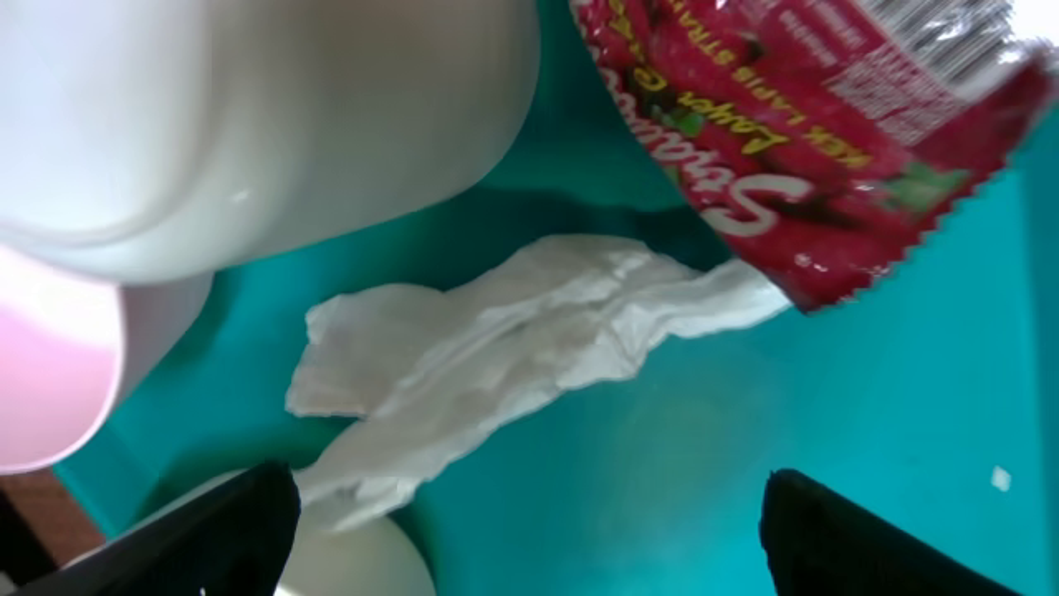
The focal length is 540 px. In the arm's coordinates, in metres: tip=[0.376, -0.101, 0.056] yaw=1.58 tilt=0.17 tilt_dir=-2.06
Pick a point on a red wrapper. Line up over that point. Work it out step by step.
Red wrapper: pixel (829, 115)
Spot straight below the gripper: (553, 373)
Error right in the picture ≈ 0.046 m
Error up in the picture ≈ 0.063 m
Picture right, in the arm's axes = (cos(yaw), sin(yaw)) = (cos(1.58), sin(1.58)) = (-0.009, 1.000)
Picture up, in the arm's axes = (-sin(yaw), cos(yaw)) = (-1.000, -0.009)
Move = error right × picture right + error up × picture up = 0.046 × (-0.009, 1.000) + 0.063 × (-1.000, -0.009) = (-0.063, 0.045) m
Goal = tip + move = (0.376, -0.101) + (-0.063, 0.045) = (0.313, -0.056) m
Length of the move = √((-0.063)² + 0.045²) = 0.077 m
Lined up already (within 0.02 m)? 0.077 ≥ 0.02, so no
